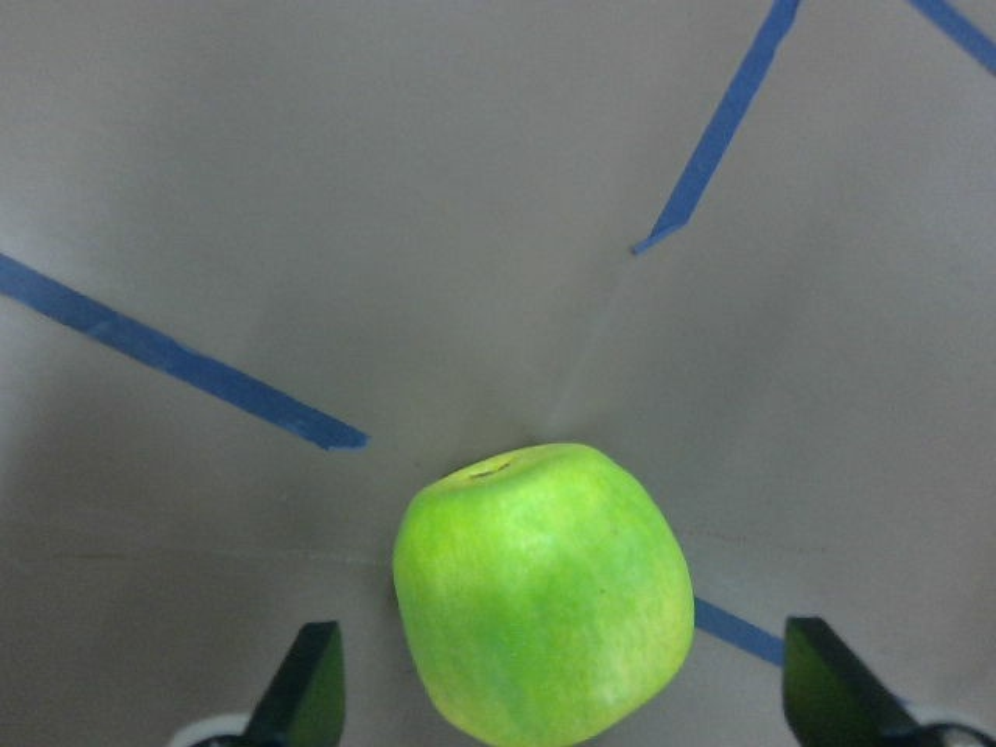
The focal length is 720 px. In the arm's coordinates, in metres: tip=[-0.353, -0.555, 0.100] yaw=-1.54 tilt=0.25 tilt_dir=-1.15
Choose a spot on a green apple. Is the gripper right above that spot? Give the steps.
Green apple: pixel (545, 584)
Where the gripper would land: (544, 618)
Offset right in the picture ≈ 0.001 m
Offset up in the picture ≈ 0.008 m
Picture right, in the arm's axes = (cos(yaw), sin(yaw)) = (cos(-1.54), sin(-1.54)) = (0.031, -1.000)
Picture up, in the arm's axes = (-sin(yaw), cos(yaw)) = (1.000, 0.031)
Move = offset right × picture right + offset up × picture up = 0.001 × (0.031, -1.000) + 0.008 × (1.000, 0.031) = (0.008, -0.001) m
Goal = tip + move = (-0.353, -0.555) + (0.008, -0.001) = (-0.345, -0.556) m
Distance to move = √(0.008² + (-0.001)²) = 0.008 m
Lined up (within 0.02 m)? 0.008 < 0.02, so yes
